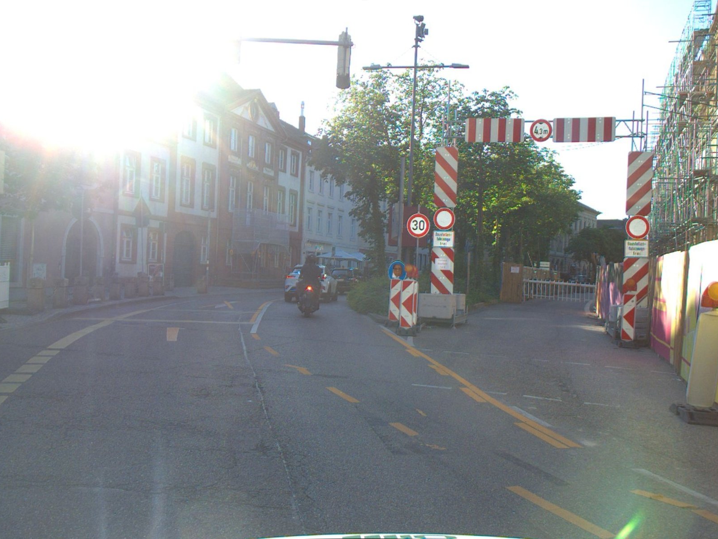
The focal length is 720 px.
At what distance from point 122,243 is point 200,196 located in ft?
27.0

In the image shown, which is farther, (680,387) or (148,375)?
(680,387)

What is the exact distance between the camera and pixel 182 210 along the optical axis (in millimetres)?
42836

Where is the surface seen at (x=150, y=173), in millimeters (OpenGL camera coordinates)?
(-11393, 4981, -39618)

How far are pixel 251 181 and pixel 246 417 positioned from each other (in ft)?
150

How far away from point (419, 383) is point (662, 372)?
466 cm

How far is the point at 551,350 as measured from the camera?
13.8 m

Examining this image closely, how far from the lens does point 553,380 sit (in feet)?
32.8

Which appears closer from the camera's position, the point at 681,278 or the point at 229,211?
the point at 681,278

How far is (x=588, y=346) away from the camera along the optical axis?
587 inches

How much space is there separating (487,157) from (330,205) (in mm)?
29595

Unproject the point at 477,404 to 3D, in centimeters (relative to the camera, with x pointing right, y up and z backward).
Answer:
(132, -142, -804)

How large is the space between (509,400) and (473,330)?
374 inches

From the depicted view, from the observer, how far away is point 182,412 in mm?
6952

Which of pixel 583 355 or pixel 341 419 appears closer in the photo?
pixel 341 419

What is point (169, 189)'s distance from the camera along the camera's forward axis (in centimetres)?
4147

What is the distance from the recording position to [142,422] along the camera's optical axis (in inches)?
255

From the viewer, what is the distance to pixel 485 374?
10.3 meters

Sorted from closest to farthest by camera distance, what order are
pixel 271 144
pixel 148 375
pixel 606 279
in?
pixel 148 375, pixel 606 279, pixel 271 144

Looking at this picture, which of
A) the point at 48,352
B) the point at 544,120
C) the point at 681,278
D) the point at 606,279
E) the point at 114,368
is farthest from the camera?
the point at 606,279

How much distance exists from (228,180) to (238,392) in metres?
40.8

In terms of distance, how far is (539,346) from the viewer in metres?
14.5

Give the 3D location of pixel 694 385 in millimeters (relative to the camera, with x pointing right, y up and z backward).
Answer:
(3831, -1260, -8268)
